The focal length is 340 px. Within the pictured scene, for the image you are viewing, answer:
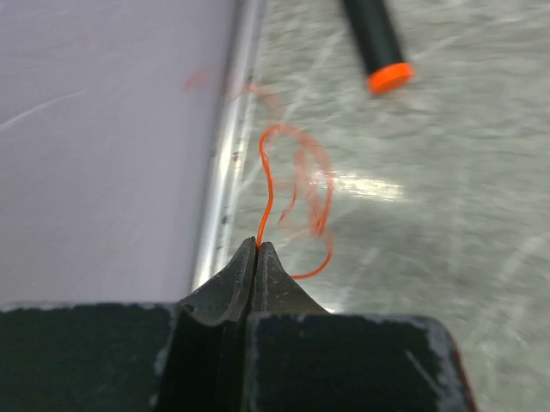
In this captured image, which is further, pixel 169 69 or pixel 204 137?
pixel 204 137

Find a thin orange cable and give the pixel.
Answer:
(266, 176)

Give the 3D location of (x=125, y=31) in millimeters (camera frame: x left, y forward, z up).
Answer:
(94, 211, 112)

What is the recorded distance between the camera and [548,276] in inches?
9.83

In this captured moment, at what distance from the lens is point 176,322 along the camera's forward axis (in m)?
0.04

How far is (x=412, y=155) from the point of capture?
275mm

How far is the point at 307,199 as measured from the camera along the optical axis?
11.69 inches

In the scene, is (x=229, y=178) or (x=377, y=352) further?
(x=229, y=178)

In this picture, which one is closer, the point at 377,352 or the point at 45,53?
the point at 377,352

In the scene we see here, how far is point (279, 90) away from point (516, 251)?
0.768 feet

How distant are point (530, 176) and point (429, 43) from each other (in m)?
0.13

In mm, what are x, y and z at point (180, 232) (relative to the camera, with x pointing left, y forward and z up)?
(88, 316, -23)

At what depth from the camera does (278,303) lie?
0.263ft

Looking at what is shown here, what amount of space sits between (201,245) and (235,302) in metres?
0.26

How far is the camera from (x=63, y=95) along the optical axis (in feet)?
0.59

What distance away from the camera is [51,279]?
193 millimetres

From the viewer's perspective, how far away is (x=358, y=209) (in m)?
0.28

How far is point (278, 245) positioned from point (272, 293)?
0.22 meters
